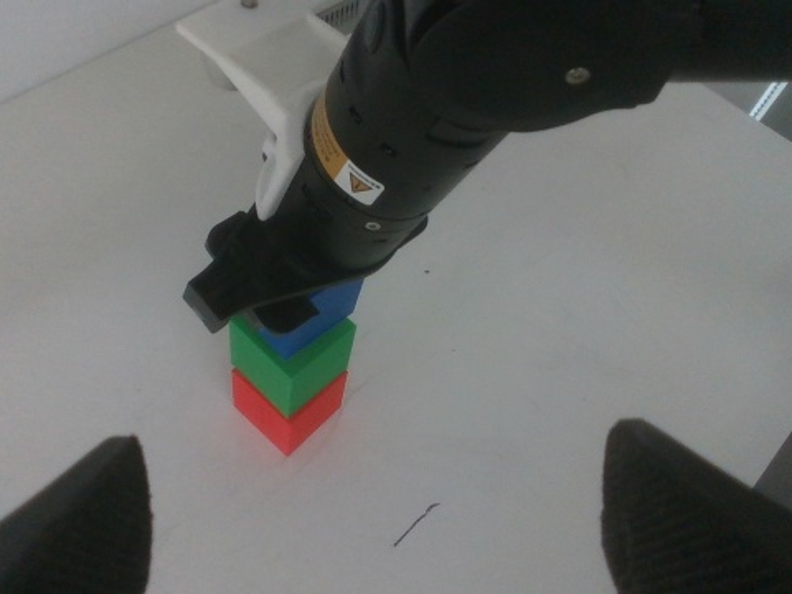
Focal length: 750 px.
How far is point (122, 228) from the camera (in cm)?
58.5
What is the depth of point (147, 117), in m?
0.652
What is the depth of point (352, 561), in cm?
45.1
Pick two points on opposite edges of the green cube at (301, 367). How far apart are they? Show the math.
Physical size ≈ 6.4 cm
Edge pixels: (235, 367), (345, 367)
Size in the image = 345 - 235 = 110 px
